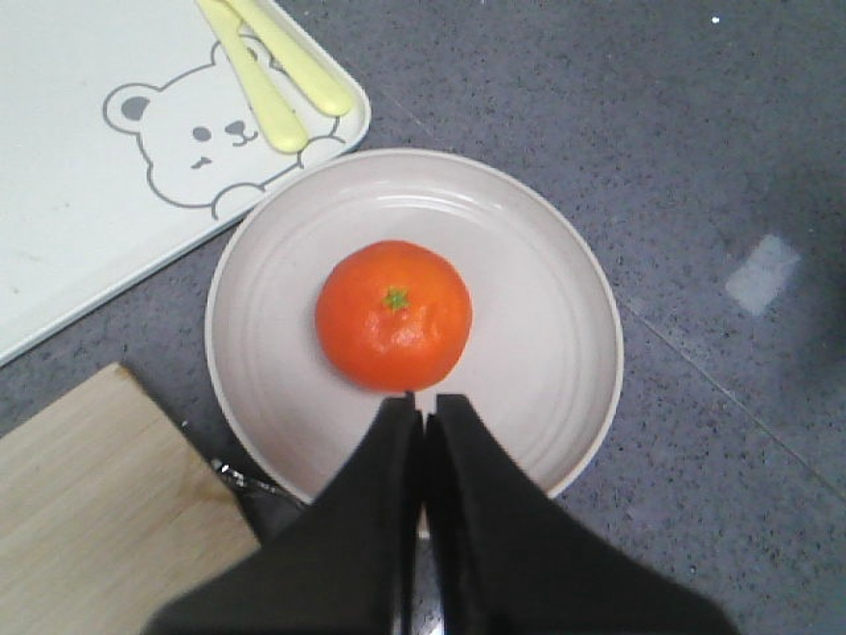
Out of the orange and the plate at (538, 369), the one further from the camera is the plate.
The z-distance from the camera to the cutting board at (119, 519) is 260 mm.
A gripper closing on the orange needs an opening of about 68 mm.
